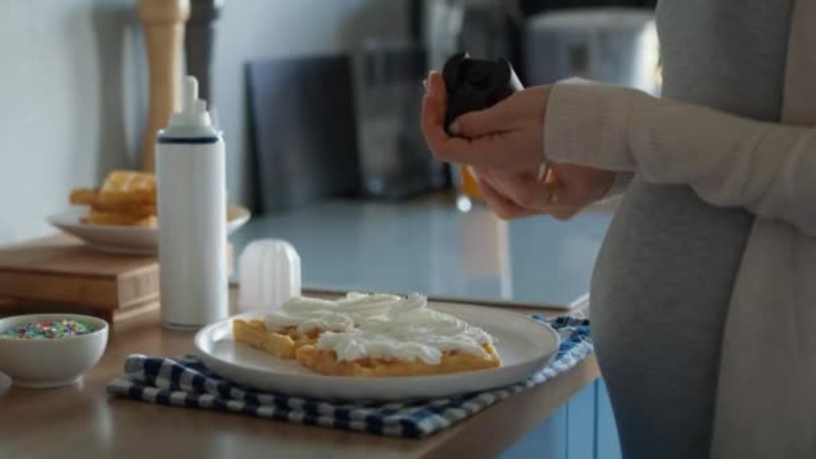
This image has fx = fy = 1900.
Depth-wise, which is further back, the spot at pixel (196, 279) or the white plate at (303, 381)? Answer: spot at pixel (196, 279)
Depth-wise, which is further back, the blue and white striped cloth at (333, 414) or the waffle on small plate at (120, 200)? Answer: waffle on small plate
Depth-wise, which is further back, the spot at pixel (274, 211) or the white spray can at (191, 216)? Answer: spot at pixel (274, 211)
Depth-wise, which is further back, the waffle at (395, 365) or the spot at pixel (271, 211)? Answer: spot at pixel (271, 211)
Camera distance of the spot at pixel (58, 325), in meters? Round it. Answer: 1.62
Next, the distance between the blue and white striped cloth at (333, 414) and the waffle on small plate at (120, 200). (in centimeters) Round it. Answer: 58
